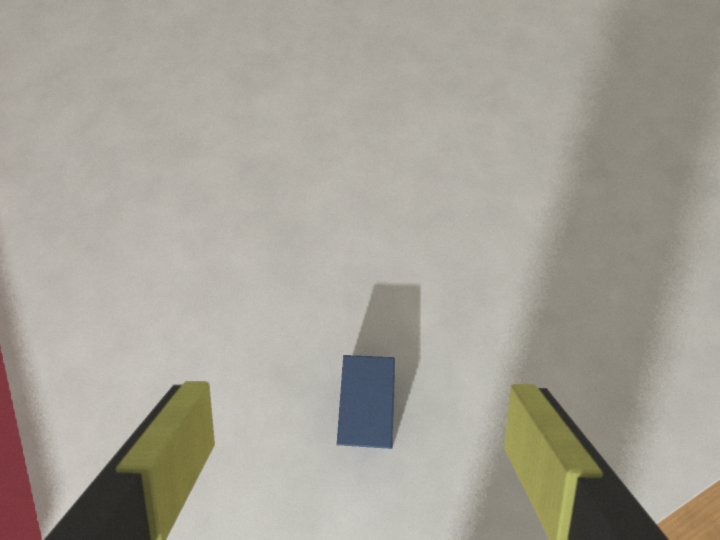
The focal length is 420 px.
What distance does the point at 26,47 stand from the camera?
2.137 ft

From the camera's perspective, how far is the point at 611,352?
415mm

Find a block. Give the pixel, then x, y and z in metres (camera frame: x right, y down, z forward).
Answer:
(366, 402), at (0.006, 0.114, 0.364)

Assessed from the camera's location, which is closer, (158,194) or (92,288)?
(92,288)

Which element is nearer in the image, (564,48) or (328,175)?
(328,175)

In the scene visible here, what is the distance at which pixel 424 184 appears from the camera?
0.503 metres

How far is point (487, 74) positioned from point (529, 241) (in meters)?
0.245

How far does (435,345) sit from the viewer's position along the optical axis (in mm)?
432

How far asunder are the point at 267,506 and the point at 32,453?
24.8 cm

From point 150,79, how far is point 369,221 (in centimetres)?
39.4

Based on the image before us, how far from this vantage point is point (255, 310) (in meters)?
0.462

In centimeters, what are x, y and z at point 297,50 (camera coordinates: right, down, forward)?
(-8.9, -31.2, 60.2)

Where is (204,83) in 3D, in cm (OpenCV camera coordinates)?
(-21.8, -26.1, 59.3)

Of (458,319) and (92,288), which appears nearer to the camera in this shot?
(458,319)

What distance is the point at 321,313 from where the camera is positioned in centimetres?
45.4

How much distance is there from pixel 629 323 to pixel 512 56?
0.373m

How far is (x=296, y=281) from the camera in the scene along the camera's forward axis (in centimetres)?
47.1

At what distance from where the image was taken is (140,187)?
536mm
